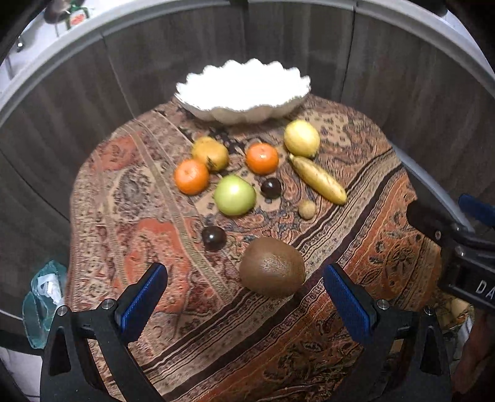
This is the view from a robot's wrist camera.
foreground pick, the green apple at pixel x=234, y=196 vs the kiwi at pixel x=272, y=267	The kiwi
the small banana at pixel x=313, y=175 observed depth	23.5 cm
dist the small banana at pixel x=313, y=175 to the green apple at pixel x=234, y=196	10.8 cm
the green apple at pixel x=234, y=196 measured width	4.7 cm
